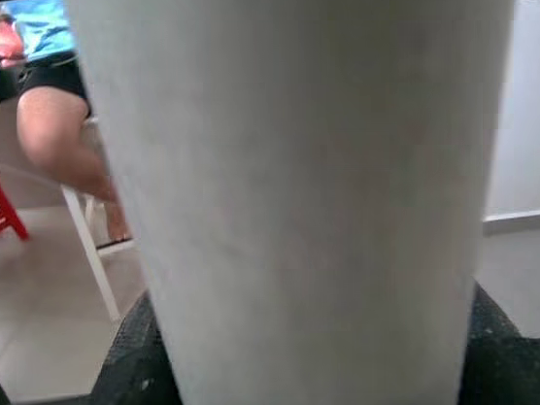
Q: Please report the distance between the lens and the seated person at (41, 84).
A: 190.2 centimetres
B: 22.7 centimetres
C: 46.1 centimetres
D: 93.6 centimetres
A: D
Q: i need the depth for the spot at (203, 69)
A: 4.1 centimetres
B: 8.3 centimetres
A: A
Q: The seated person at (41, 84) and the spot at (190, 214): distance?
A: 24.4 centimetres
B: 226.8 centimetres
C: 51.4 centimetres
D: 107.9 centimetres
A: D
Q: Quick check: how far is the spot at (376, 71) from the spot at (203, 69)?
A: 1.8 centimetres.
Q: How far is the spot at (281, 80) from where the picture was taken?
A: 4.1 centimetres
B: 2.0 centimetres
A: A
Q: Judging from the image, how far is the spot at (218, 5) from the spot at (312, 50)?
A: 1.0 centimetres.
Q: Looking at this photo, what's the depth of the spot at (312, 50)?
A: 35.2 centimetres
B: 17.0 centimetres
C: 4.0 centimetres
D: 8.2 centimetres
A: C
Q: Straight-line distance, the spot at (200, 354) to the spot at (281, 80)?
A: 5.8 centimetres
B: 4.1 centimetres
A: B
